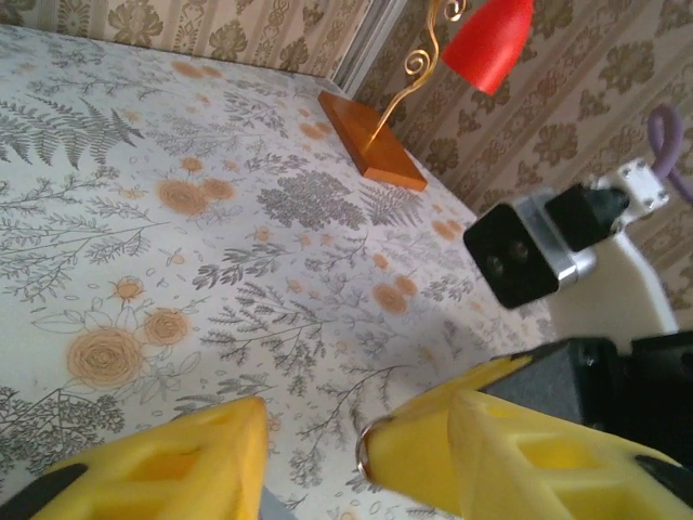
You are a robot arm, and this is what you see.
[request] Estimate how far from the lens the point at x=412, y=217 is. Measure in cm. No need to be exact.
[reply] 59 cm.
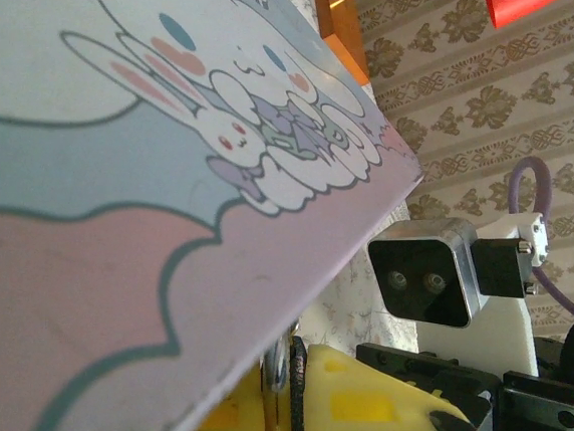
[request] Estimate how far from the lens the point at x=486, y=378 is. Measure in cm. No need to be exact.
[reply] 15 cm.
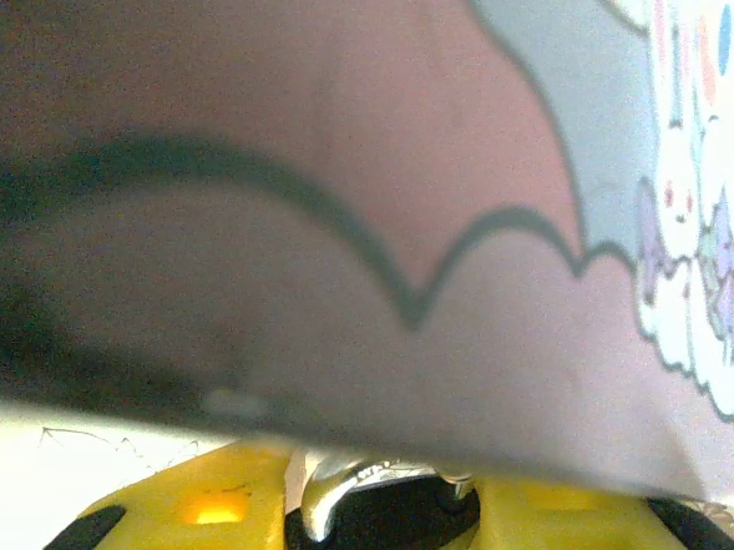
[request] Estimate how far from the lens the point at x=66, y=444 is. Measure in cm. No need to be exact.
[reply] 10 cm.
